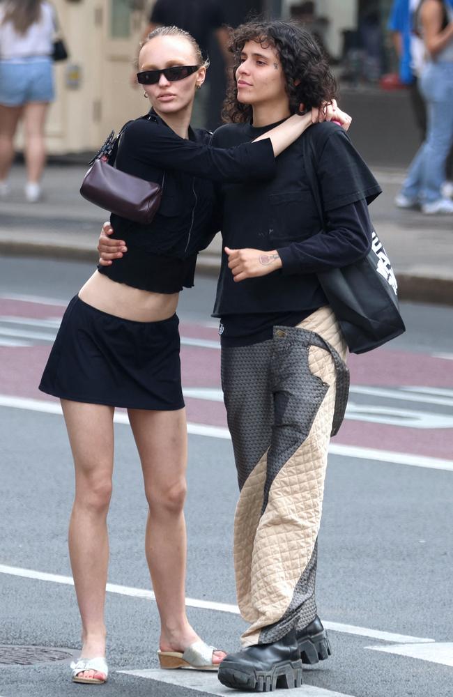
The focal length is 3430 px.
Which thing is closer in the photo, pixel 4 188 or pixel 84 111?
pixel 4 188

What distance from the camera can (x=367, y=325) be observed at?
9.62 metres

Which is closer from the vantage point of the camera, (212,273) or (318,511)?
(318,511)

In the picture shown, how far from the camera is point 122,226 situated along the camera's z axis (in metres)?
9.72

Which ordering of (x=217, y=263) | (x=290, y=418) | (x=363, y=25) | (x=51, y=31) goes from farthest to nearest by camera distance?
(x=363, y=25)
(x=51, y=31)
(x=217, y=263)
(x=290, y=418)

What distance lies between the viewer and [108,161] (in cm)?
987

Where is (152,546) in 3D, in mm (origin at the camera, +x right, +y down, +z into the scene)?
(-217, 576, 10008)

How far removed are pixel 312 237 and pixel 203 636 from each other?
170 centimetres

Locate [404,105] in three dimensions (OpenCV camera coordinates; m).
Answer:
(2.09, -2.85, 40.22)

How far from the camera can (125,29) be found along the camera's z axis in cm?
4553

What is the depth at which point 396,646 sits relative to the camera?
1041 cm

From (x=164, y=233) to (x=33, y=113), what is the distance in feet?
79.7

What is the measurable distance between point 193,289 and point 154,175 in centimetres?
1745

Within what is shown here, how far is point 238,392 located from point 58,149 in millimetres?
35685

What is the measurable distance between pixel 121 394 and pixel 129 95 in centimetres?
3631

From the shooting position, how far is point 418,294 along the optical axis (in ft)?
87.0

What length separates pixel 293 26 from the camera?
31.8 ft

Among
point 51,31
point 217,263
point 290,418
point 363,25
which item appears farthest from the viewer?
point 363,25

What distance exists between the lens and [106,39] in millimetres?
45312

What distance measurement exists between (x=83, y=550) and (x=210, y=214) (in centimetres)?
102

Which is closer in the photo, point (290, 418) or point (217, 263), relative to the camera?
point (290, 418)

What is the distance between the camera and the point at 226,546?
12.9 meters

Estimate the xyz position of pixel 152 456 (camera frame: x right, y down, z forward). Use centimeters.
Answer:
(-21, 31, 987)
